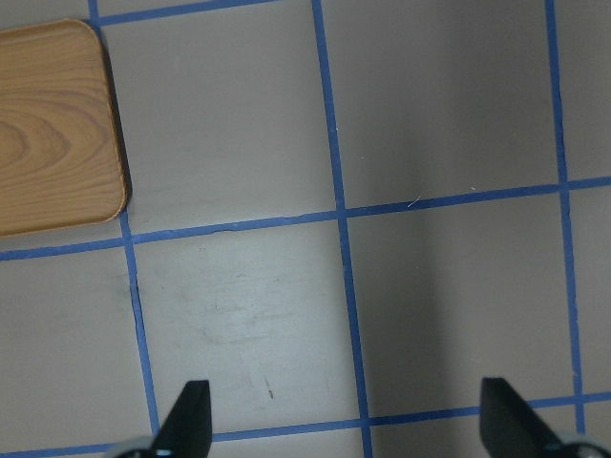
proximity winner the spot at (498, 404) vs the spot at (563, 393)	the spot at (498, 404)
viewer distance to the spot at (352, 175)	48.3 centimetres
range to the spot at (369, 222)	48.6 centimetres
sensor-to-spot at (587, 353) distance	49.0 centimetres
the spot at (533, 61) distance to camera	46.8 centimetres
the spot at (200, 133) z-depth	48.5 centimetres
